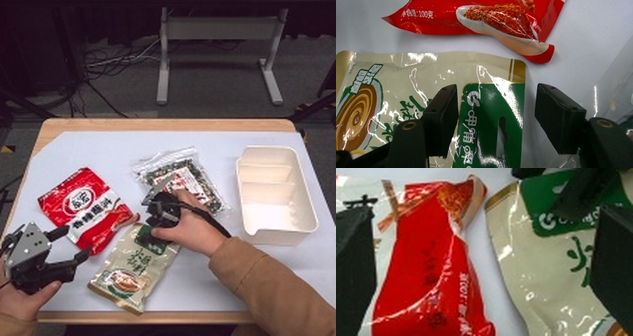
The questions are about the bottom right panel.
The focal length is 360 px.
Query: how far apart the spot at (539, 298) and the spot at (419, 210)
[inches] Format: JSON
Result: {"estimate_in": 3.8}
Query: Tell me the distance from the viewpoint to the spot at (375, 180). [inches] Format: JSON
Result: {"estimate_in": 10.9}
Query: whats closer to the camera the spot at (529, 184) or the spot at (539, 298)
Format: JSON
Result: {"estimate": "spot at (539, 298)"}
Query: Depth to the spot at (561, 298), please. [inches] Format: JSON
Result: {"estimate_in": 8.4}
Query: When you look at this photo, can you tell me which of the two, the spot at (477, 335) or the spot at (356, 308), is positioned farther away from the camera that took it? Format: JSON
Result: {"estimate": "spot at (477, 335)"}
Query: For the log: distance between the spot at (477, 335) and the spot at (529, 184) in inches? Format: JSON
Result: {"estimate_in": 4.9}
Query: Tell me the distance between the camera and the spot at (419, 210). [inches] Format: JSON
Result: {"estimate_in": 9.5}
